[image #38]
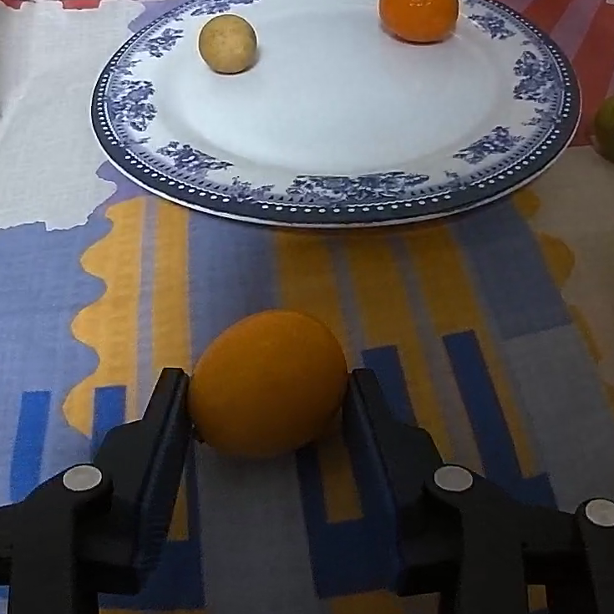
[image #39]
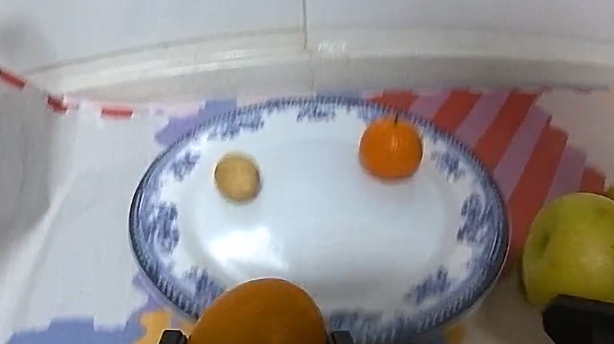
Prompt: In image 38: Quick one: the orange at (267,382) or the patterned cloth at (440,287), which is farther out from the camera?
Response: The patterned cloth

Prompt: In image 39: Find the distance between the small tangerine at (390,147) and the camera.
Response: 26.1 cm

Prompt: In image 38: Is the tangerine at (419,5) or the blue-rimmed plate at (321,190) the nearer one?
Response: The blue-rimmed plate

